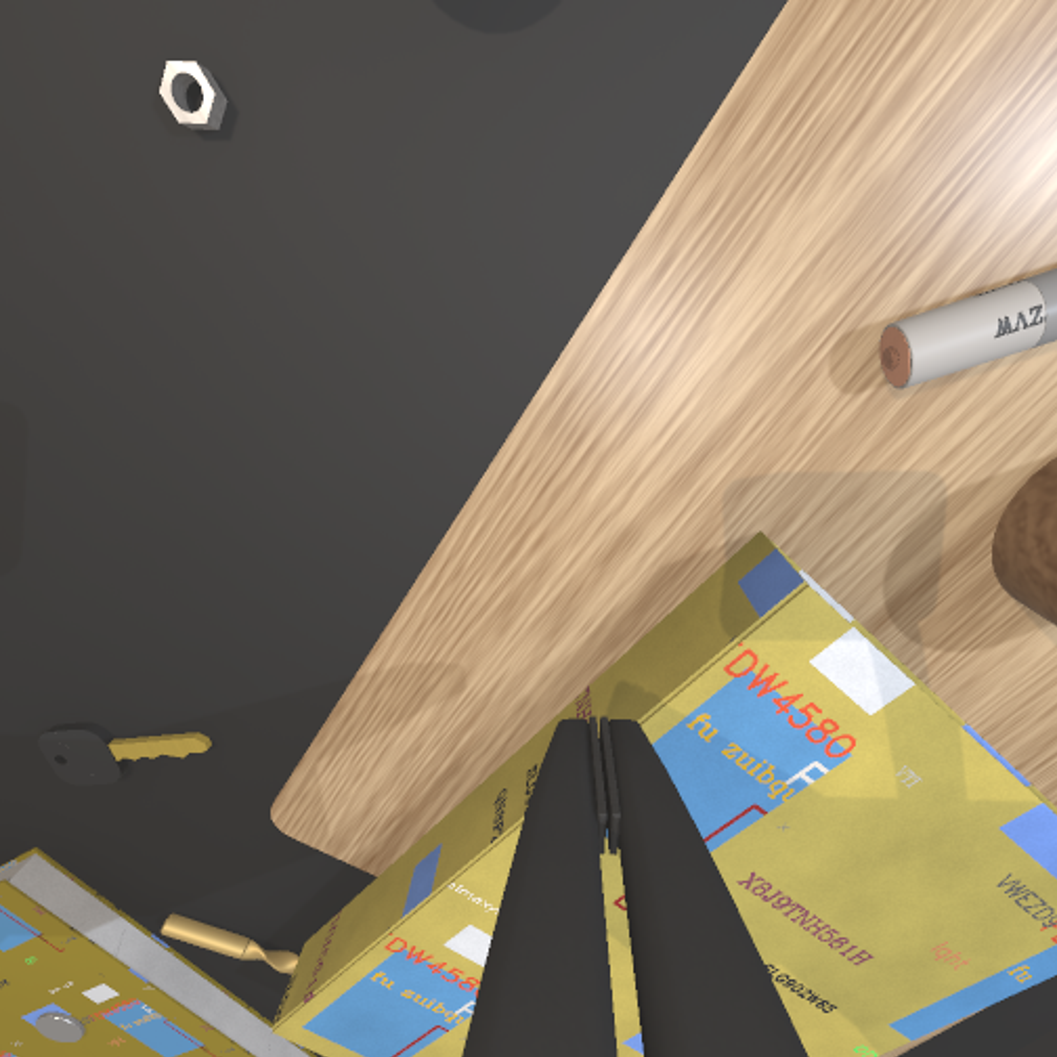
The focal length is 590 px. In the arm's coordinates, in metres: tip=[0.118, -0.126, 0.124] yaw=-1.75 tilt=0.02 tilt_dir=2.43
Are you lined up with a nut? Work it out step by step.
Nut: at (177, 95)
Where the gripper would land: (588, 621)
Gap right in the picture ≈ -0.086 m
Gap up in the picture ≈ 0.121 m
Picture right, in the arm's axes = (cos(yaw), sin(yaw)) = (cos(-1.75), sin(-1.75)) = (-0.178, -0.984)
Picture up, in the arm's axes = (-sin(yaw), cos(yaw)) = (0.984, -0.178)
Move = gap right × picture right + gap up × picture up = -0.086 × (-0.178, -0.984) + 0.121 × (0.984, -0.178) = (0.134, 0.063) m
New position = tip + move = (0.118, -0.126) + (0.134, 0.063) = (0.252, -0.063) m
Length of the move = √(0.134² + 0.063²) = 0.148 m
Lined up (within 0.02 m)? 0.148 ≥ 0.02, so no
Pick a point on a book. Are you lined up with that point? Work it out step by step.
Book: at (800, 827)
Where the gripper would land: (588, 621)
Gap right in the picture ≈ 0.057 m
Gap up in the picture ≈ -0.044 m
Picture right, in the arm's axes = (cos(yaw), sin(yaw)) = (cos(-1.75), sin(-1.75)) = (-0.178, -0.984)
Picture up, in the arm's axes = (-sin(yaw), cos(yaw)) = (0.984, -0.178)
Move = gap right × picture right + gap up × picture up = 0.057 × (-0.178, -0.984) + (-0.044) × (0.984, -0.178) = (-0.053, -0.048) m
New position = tip + move = (0.118, -0.126) + (-0.053, -0.048) = (0.065, -0.174) m
Length of the move = √((-0.053)² + (-0.048)²) = 0.072 m
Lined up (within 0.02 m)? 0.072 ≥ 0.02, so no
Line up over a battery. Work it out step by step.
Battery: at (1005, 319)
Where the gripper would land: (588, 621)
Gap right in the picture ≈ 0.082 m
Gap up in the picture ≈ 0.080 m
Picture right, in the arm's axes = (cos(yaw), sin(yaw)) = (cos(-1.75), sin(-1.75)) = (-0.178, -0.984)
Picture up, in the arm's axes = (-sin(yaw), cos(yaw)) = (0.984, -0.178)
Move = gap right × picture right + gap up × picture up = 0.082 × (-0.178, -0.984) + 0.080 × (0.984, -0.178) = (0.064, -0.095) m
New position = tip + move = (0.118, -0.126) + (0.064, -0.095) = (0.182, -0.221) m
Length of the move = √(0.064² + (-0.095)²) = 0.115 m
Lined up before moving (within 0.02 m)? 0.115 ≥ 0.02, so no
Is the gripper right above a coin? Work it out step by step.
Coin: at (59, 1026)
Where the gripper would land: (588, 621)
Gap right in the picture ≈ -0.214 m
Gap up in the picture ≈ -0.186 m
Picture right, in the arm's axes = (cos(yaw), sin(yaw)) = (cos(-1.75), sin(-1.75)) = (-0.178, -0.984)
Picture up, in the arm's axes = (-sin(yaw), cos(yaw)) = (0.984, -0.178)
Move = gap right × picture right + gap up × picture up = -0.214 × (-0.178, -0.984) + (-0.186) × (0.984, -0.178) = (-0.145, 0.244) m
New position = tip + move = (0.118, -0.126) + (-0.145, 0.244) = (-0.027, 0.118) m
Length of the move = √((-0.145)² + 0.244²) = 0.284 m
Lined up (within 0.02 m)? 0.284 ≥ 0.02, so no
